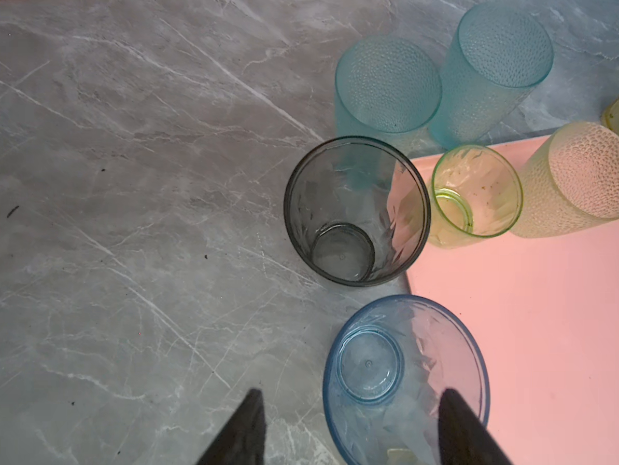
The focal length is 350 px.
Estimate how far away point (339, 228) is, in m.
0.33
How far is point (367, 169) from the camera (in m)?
0.24
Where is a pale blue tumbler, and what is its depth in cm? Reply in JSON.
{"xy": [498, 60], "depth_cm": 26.9}
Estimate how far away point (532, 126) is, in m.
0.40
